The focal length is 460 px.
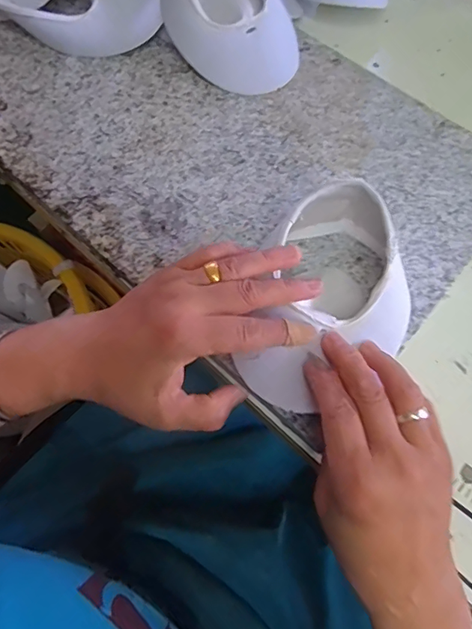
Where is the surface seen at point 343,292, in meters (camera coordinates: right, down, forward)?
(0.079, -0.017, 0.329)

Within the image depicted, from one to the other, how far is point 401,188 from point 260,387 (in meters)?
0.205

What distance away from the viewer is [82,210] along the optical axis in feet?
1.212

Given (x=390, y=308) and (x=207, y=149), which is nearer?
(x=390, y=308)

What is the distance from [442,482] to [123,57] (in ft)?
1.438

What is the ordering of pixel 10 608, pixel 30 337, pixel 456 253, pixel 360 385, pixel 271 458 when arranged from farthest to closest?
pixel 271 458 → pixel 456 253 → pixel 30 337 → pixel 360 385 → pixel 10 608

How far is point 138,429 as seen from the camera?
1.694 feet

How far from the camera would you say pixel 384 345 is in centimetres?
31.4

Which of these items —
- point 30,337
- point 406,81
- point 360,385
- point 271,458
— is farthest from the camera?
point 271,458

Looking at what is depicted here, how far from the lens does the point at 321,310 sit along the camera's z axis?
0.313 m

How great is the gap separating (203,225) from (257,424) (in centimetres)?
33.1

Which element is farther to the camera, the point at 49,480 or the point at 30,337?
the point at 49,480

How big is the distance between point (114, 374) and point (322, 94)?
0.306 m

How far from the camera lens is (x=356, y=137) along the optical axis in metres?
0.385

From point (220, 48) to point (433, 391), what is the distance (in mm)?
342

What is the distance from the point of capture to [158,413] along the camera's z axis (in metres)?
0.287

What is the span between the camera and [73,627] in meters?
0.237

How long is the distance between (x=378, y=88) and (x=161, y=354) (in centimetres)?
32.2

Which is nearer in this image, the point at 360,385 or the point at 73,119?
the point at 360,385

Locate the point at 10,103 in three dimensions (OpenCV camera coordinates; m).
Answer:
(-0.198, -0.189, 0.410)

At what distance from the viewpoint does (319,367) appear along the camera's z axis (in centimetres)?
29.1

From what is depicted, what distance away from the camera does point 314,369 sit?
0.292 m

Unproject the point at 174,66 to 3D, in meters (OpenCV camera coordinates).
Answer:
(-0.059, -0.237, 0.423)
